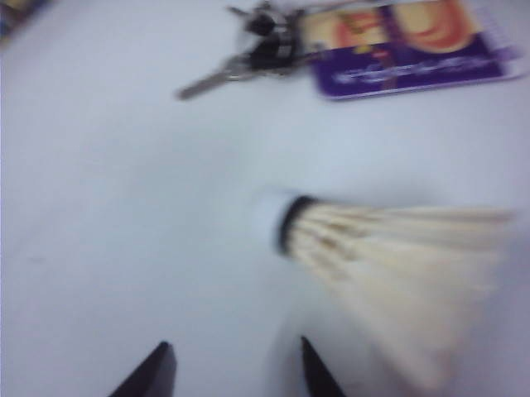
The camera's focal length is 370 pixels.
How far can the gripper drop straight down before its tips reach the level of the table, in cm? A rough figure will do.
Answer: about 4 centimetres
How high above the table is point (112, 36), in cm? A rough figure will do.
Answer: about 0 centimetres
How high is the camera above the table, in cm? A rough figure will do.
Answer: about 14 centimetres
